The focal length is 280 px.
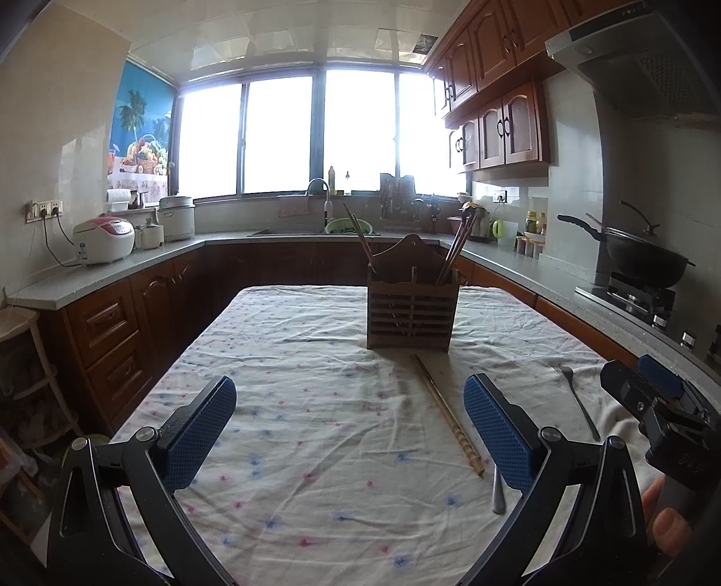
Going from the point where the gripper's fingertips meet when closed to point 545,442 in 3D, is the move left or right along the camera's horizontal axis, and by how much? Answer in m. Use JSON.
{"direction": "right", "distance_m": 0.056}

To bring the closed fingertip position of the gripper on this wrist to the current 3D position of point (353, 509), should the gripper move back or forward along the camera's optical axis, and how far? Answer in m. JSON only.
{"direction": "forward", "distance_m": 0.051}

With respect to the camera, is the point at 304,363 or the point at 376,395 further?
the point at 304,363

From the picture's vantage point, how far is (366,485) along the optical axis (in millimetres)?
207

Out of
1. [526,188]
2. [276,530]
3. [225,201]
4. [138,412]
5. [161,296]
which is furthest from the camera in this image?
[225,201]

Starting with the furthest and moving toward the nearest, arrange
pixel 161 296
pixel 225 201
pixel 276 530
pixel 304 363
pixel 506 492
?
1. pixel 225 201
2. pixel 161 296
3. pixel 304 363
4. pixel 506 492
5. pixel 276 530

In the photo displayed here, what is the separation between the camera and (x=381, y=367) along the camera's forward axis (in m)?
0.40

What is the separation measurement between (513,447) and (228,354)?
0.43m

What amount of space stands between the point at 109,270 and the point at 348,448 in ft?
3.72

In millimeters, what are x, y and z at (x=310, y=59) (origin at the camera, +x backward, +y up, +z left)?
(-1688, 1981, 307)

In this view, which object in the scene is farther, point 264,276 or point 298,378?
point 264,276

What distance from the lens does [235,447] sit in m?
0.24

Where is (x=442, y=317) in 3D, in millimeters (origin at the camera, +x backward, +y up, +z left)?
(-428, -34, -153)

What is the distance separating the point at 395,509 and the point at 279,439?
0.14 metres

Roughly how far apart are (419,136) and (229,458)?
8.103 ft

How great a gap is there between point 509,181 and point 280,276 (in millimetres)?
1631

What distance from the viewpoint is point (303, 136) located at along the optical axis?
2025mm

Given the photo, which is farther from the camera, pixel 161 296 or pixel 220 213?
pixel 220 213

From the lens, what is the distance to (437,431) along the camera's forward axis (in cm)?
27.0

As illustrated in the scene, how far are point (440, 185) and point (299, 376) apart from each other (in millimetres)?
2221

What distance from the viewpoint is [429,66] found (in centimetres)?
161.4

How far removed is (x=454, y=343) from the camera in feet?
1.54

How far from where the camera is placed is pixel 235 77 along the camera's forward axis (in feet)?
5.75

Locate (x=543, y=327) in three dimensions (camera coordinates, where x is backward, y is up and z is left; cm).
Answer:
(-51.1, -7.0, -44.2)

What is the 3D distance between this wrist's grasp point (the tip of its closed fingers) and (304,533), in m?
0.15

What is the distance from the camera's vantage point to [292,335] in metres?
0.49

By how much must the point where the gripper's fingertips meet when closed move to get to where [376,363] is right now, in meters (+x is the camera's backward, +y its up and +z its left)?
(-0.279, -0.066, -0.045)
